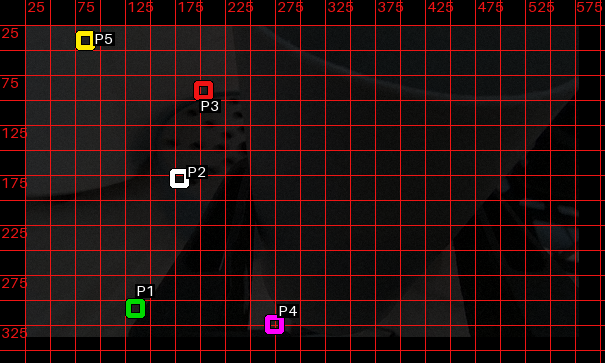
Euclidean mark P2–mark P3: 4.1 in
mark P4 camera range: 8.6 in
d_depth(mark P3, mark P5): 4.5 in
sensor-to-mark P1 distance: 8.3 in
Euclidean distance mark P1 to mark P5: 5.9 in
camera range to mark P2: 8.7 in
